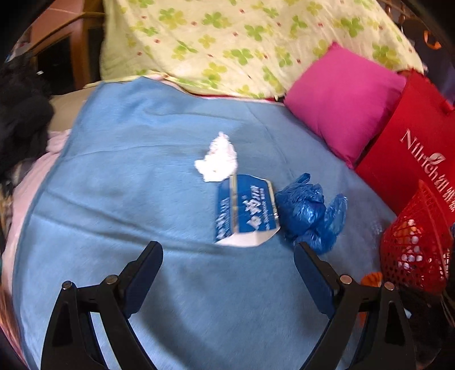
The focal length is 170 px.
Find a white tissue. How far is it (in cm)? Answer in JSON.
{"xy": [218, 163], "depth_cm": 25.4}
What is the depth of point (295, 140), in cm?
38.7
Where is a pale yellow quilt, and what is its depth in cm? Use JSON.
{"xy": [239, 48], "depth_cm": 56.3}
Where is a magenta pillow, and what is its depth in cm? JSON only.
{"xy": [346, 96], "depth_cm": 30.9}
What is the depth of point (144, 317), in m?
0.137
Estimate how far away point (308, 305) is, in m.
0.163
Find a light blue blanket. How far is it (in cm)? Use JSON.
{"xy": [124, 185], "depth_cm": 24.2}
